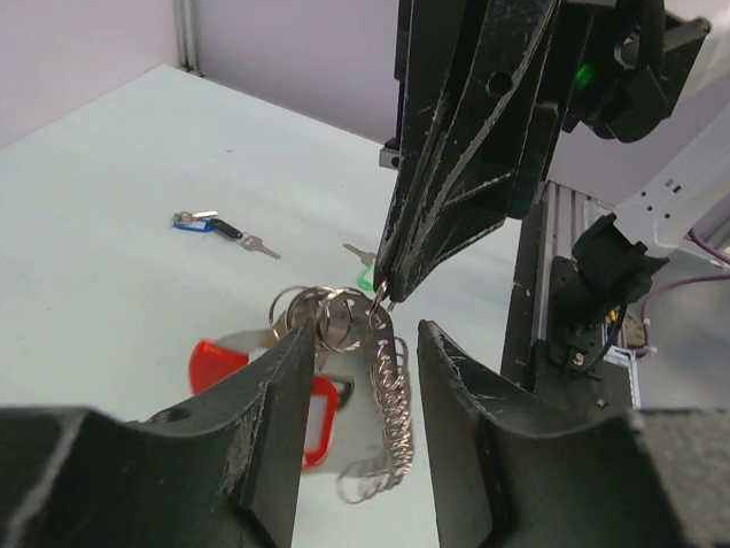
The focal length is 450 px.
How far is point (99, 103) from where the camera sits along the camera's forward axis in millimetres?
696

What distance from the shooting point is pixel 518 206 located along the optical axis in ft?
0.653

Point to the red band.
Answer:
(316,409)

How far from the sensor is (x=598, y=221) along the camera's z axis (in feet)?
1.657

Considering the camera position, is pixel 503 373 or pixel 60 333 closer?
pixel 60 333

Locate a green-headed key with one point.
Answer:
(367,276)

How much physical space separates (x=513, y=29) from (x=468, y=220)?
0.237ft

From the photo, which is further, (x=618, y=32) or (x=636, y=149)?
(x=636, y=149)

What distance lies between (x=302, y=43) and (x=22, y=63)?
41.7cm

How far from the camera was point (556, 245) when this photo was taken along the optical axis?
69.6 centimetres

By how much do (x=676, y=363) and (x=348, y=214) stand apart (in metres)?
0.484

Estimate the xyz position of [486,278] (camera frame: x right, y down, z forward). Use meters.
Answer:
(0.167, 0.006, 0.617)

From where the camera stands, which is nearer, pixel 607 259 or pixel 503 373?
pixel 607 259

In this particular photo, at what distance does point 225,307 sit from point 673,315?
62.1 centimetres

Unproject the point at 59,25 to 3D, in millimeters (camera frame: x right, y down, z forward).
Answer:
(-406, -329, 595)

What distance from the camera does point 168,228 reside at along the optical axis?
558mm

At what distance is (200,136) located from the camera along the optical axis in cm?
69.8

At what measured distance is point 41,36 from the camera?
0.578 metres

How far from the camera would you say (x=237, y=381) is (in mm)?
95

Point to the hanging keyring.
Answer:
[390, 393]
